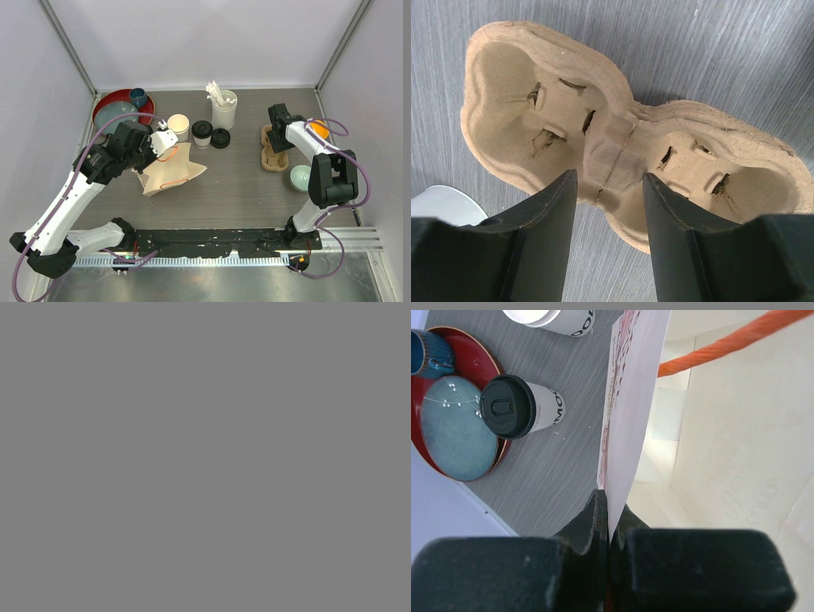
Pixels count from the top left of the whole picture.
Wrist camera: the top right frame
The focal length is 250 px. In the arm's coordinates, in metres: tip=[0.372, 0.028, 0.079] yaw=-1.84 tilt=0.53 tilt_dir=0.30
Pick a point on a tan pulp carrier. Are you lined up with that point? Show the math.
Tan pulp carrier: at (618, 139)
Where the gripper would land: (609, 178)
Error right in the picture ≈ 0.004 m
Error up in the picture ≈ 0.026 m
Picture right, in the arm's axes = (cos(yaw), sin(yaw)) = (cos(-1.84), sin(-1.84)) = (-0.266, -0.964)
Picture up, in the arm's axes = (-sin(yaw), cos(yaw)) = (0.964, -0.266)
Move = error right × picture right + error up × picture up = 0.004 × (-0.266, -0.964) + 0.026 × (0.964, -0.266) = (0.024, -0.011) m
Goal = tip + move = (0.372, 0.028) + (0.024, -0.011) = (0.396, 0.017) m
Length of the move = √(0.024² + (-0.011)²) = 0.026 m
Lined up (within 0.02 m)? 0.026 ≥ 0.02, so no
